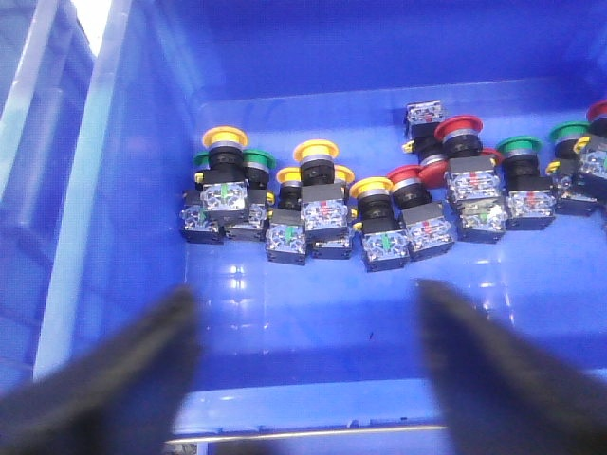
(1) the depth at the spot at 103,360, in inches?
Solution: About 3.0in.
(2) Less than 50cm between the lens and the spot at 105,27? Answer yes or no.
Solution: Yes.
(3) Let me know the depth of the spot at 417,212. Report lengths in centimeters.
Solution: About 38.8cm.
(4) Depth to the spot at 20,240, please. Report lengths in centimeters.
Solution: About 28.0cm.
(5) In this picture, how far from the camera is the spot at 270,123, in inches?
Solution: About 18.5in.
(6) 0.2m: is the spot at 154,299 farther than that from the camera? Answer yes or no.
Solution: Yes.
